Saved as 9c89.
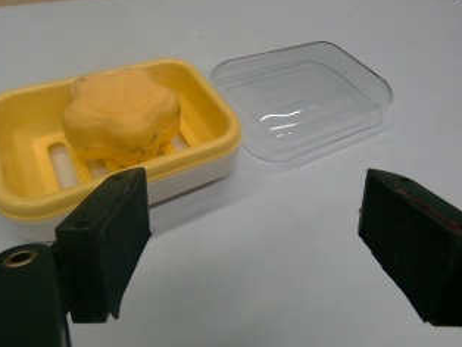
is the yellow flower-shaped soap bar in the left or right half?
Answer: left
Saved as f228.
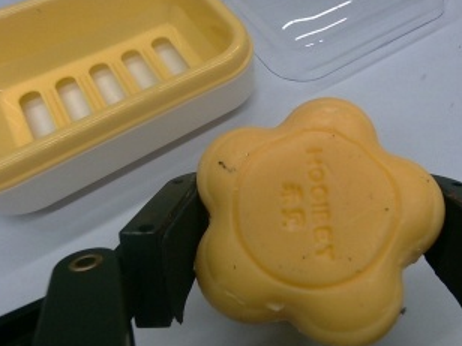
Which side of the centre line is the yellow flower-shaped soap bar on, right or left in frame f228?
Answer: right
